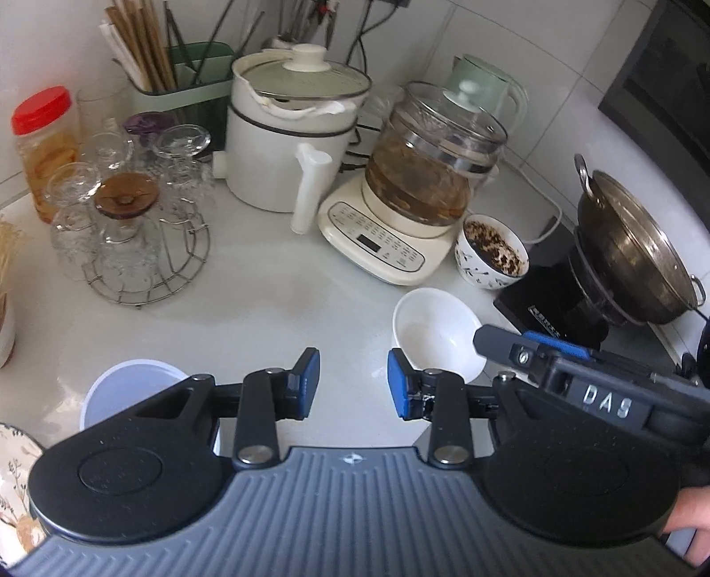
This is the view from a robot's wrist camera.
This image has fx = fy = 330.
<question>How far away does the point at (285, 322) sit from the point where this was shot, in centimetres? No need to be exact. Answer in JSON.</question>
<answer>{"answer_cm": 36}</answer>
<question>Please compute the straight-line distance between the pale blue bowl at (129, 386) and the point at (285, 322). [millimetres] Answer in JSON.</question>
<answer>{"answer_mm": 181}</answer>
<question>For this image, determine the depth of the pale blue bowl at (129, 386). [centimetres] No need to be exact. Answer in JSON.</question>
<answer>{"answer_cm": 23}</answer>
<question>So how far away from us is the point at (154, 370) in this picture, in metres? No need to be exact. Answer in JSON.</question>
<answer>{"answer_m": 0.23}</answer>
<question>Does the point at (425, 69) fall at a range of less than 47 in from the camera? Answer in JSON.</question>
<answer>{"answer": true}</answer>
